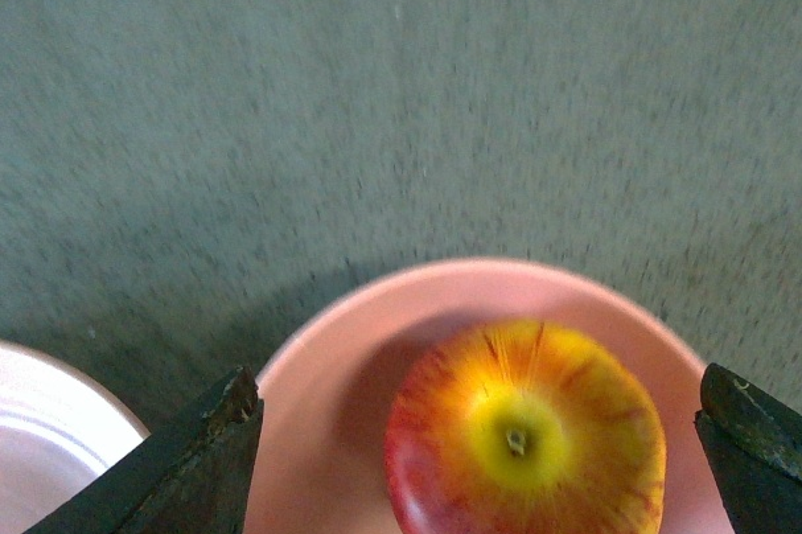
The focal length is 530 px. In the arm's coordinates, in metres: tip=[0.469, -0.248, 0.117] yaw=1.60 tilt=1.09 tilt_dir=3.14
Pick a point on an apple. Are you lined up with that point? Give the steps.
Apple: pixel (526, 448)
Where the gripper would land if lowered straight down: (452, 407)
Gap right in the picture ≈ 0.016 m
Gap up in the picture ≈ -0.009 m
Picture right, in the arm's axes = (cos(yaw), sin(yaw)) = (cos(1.60), sin(1.60)) = (-0.029, 1.000)
Picture up, in the arm's axes = (-sin(yaw), cos(yaw)) = (-1.000, -0.029)
Move = gap right × picture right + gap up × picture up = 0.016 × (-0.029, 1.000) + (-0.009) × (-1.000, -0.029) = (0.009, 0.016) m
New position = tip + move = (0.469, -0.248) + (0.009, 0.016) = (0.478, -0.232) m
Distance to move = √(0.009² + 0.016²) = 0.018 m
Lined up (within 0.02 m)? 0.018 < 0.02, so yes
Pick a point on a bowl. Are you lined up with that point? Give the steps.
Bowl: pixel (329, 401)
Where the gripper would land if lowered straight down: (452, 407)
Gap right in the picture ≈ -0.030 m
Gap up in the picture ≈ 0.008 m
Picture right, in the arm's axes = (cos(yaw), sin(yaw)) = (cos(1.60), sin(1.60)) = (-0.029, 1.000)
Picture up, in the arm's axes = (-sin(yaw), cos(yaw)) = (-1.000, -0.029)
Move = gap right × picture right + gap up × picture up = -0.030 × (-0.029, 1.000) + 0.008 × (-1.000, -0.029) = (-0.007, -0.030) m
New position = tip + move = (0.469, -0.248) + (-0.007, -0.030) = (0.462, -0.278) m
Distance to move = √((-0.007)² + (-0.030)²) = 0.031 m
Lined up (within 0.02 m)? 0.031 ≥ 0.02, so no
